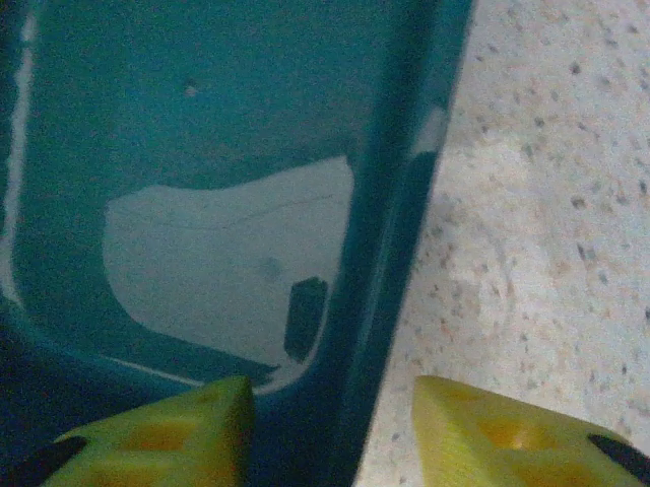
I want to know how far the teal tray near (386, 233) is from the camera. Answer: 13.0 centimetres
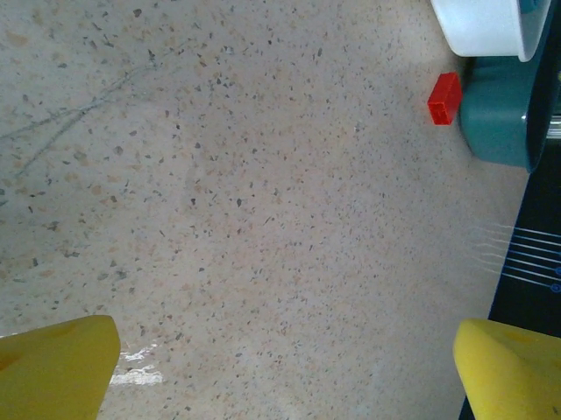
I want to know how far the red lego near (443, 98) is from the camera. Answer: 31.5 centimetres
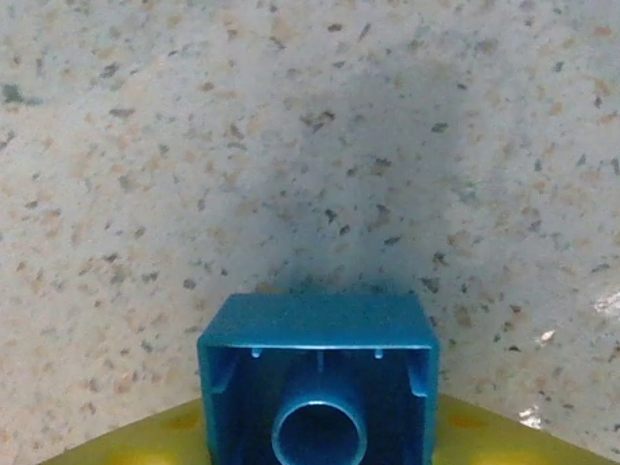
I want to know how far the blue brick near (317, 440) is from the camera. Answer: 8.0 centimetres
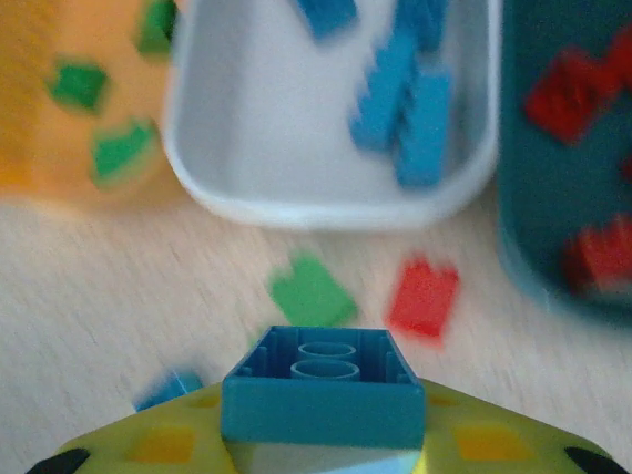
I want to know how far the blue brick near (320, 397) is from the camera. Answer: 6.4 centimetres
